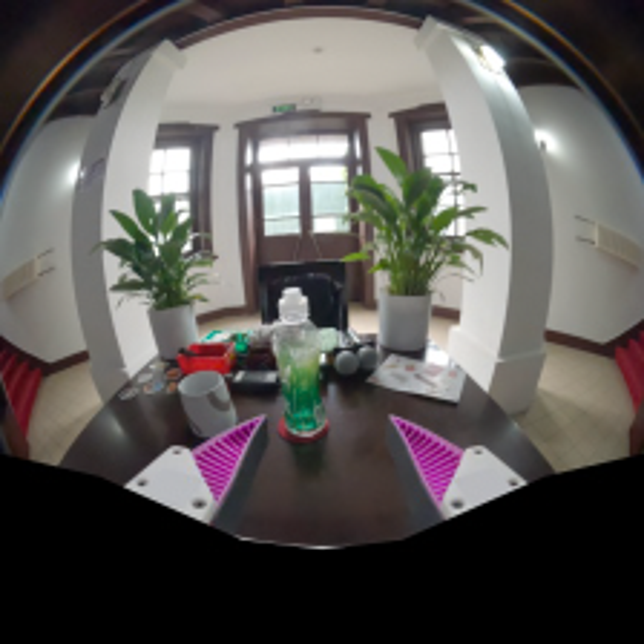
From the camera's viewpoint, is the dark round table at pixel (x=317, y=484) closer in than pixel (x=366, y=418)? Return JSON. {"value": true}
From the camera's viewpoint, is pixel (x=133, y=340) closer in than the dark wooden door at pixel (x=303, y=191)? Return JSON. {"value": true}
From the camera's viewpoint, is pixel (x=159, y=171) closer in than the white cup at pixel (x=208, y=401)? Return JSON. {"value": false}
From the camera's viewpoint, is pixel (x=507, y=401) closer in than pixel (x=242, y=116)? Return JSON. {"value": true}
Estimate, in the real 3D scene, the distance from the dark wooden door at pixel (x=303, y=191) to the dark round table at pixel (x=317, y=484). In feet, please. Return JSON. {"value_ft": 11.7}
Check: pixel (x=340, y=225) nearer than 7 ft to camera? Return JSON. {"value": false}
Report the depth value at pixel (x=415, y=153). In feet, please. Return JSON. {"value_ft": 9.0}
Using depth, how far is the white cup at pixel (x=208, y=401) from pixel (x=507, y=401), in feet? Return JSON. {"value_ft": 4.7}
